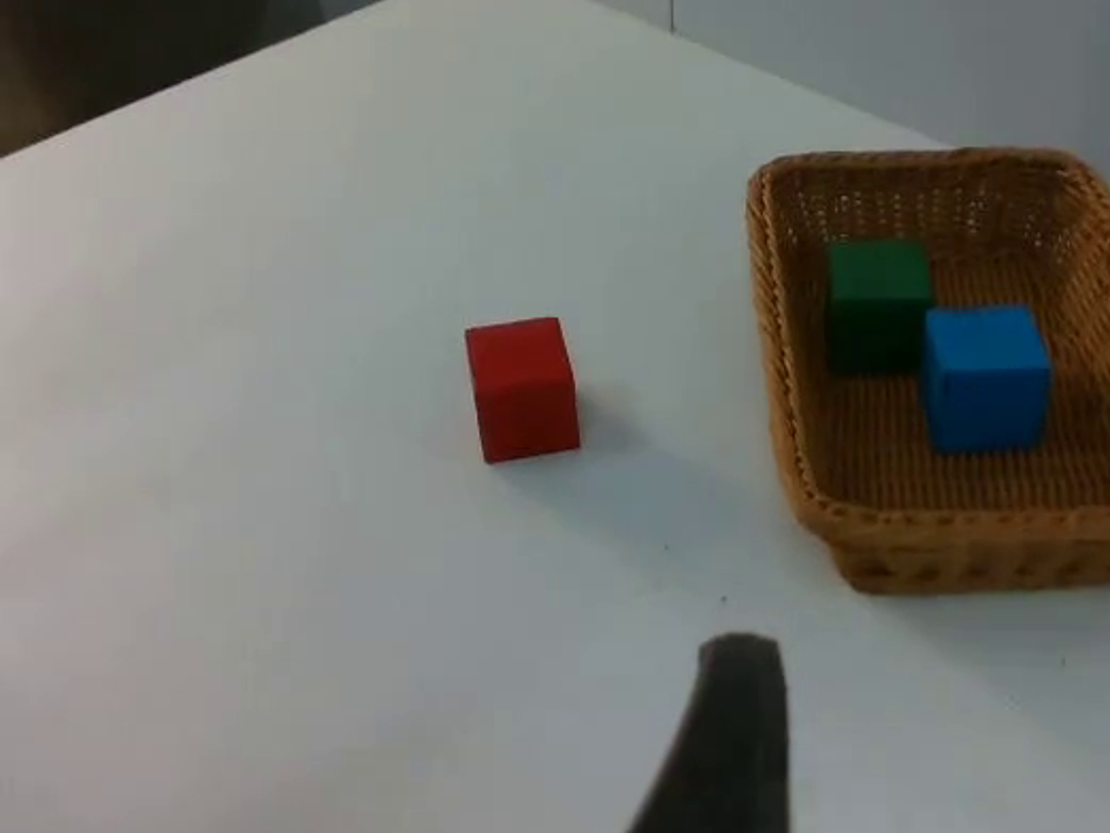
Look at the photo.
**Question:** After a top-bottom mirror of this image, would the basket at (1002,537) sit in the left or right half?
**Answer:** right

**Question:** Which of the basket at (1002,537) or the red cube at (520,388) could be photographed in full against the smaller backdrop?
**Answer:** the red cube

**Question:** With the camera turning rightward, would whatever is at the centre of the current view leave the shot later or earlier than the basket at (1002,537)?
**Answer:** earlier

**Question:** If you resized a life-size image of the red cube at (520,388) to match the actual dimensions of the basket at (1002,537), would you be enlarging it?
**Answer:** yes

